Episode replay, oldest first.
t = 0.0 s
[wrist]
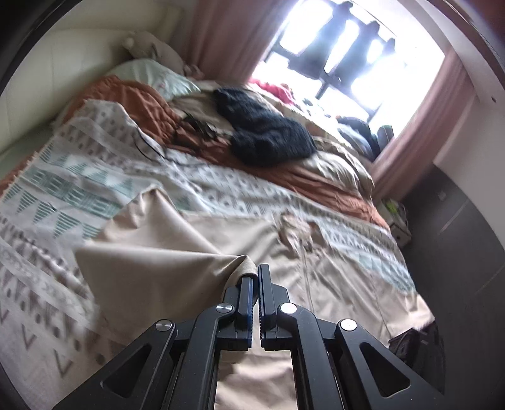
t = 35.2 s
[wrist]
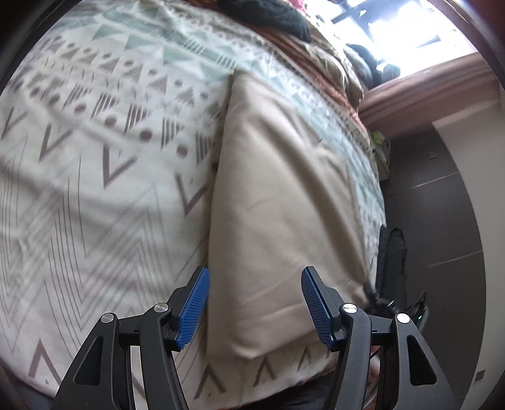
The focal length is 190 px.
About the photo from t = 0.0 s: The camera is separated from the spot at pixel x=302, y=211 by 66.3 cm.
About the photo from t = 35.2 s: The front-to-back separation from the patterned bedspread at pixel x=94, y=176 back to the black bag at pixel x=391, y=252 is 37.2 cm.
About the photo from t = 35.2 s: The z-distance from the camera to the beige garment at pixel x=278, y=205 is 19.5 cm.
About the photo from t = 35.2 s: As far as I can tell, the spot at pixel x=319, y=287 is 9.4 cm from the camera.
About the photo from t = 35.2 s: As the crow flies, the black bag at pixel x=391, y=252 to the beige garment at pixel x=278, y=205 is 52.4 cm.
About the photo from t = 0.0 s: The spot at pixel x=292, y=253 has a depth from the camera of 48.7 cm.
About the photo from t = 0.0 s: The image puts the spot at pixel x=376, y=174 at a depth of 143.3 cm.
